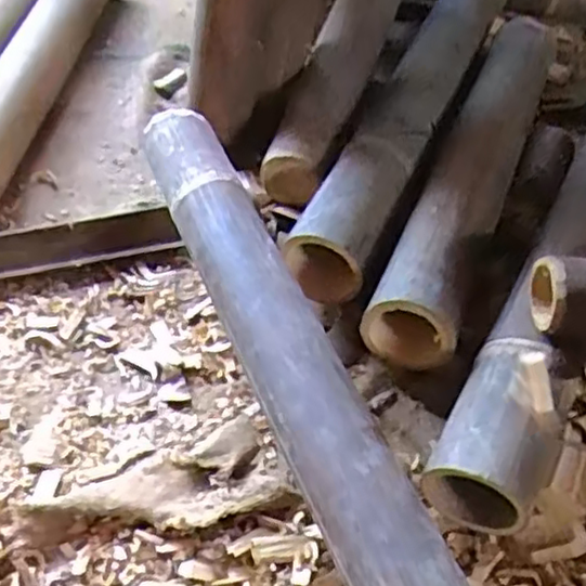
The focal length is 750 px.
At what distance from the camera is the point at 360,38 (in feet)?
2.705

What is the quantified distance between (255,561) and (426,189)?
1.219 ft

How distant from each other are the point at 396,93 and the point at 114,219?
0.320 meters

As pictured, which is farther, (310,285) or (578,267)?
(310,285)

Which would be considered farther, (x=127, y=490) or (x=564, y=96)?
(x=564, y=96)

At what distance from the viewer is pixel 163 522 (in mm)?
539

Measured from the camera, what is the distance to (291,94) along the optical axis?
2.684 ft

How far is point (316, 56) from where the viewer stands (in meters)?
0.842

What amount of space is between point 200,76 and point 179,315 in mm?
259

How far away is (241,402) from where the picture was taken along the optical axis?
2.076 ft

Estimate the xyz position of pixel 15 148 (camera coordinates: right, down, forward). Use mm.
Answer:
(-300, -155, 824)

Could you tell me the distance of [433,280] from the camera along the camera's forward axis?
0.600 m

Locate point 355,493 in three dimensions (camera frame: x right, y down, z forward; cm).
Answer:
(3.7, 11.9, 44.4)

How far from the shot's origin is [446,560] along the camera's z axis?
424 millimetres

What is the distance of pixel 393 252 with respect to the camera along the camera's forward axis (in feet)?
2.166

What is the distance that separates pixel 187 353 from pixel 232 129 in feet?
0.945

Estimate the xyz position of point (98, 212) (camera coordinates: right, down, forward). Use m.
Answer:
(-0.194, -0.079, 0.754)

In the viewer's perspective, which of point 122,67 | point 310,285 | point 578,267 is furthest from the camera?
point 122,67

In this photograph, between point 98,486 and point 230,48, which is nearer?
point 98,486

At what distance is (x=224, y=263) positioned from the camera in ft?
1.863

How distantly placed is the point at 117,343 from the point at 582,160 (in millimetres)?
479

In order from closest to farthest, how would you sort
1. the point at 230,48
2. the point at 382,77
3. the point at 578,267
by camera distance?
1. the point at 578,267
2. the point at 230,48
3. the point at 382,77

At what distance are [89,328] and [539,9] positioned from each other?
75.1 centimetres
